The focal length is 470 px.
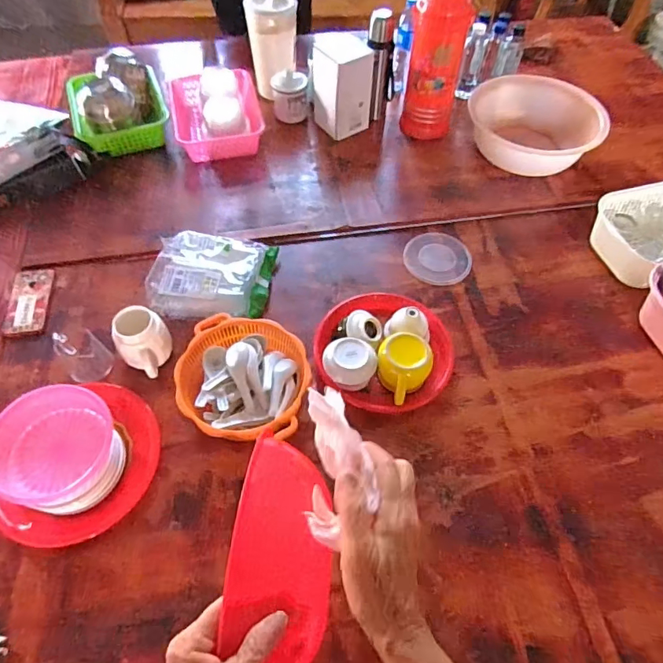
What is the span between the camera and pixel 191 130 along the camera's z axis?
4.004 ft

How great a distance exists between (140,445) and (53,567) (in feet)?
0.656

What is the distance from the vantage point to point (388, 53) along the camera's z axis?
1.156 meters

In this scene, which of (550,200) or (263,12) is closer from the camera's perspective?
(550,200)

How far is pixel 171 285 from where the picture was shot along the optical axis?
0.902m

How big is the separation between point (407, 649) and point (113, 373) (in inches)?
28.96

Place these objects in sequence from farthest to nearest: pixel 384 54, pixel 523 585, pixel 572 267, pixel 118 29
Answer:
pixel 118 29
pixel 384 54
pixel 572 267
pixel 523 585

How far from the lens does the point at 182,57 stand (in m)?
1.630

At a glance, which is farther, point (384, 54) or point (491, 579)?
point (384, 54)

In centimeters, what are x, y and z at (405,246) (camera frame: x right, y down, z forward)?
(16.3, -18.7, 104.5)

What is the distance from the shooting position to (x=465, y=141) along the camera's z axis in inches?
49.89

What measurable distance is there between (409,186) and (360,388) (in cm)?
57.6

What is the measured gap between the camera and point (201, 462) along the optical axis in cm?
75.8

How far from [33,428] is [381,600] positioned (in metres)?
0.638

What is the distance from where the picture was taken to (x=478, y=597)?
67.4 centimetres

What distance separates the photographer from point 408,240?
1.053 meters

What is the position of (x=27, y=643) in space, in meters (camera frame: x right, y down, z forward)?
(-0.409, 0.420, 0.638)

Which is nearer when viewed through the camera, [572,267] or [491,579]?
[491,579]

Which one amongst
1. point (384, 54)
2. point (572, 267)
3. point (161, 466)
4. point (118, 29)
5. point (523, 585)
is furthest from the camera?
point (118, 29)

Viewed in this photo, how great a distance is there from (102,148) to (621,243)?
120.4 cm

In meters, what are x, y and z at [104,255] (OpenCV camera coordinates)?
(-0.490, -0.165, 1.029)

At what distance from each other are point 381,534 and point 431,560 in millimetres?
440

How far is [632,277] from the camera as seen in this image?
3.091 ft
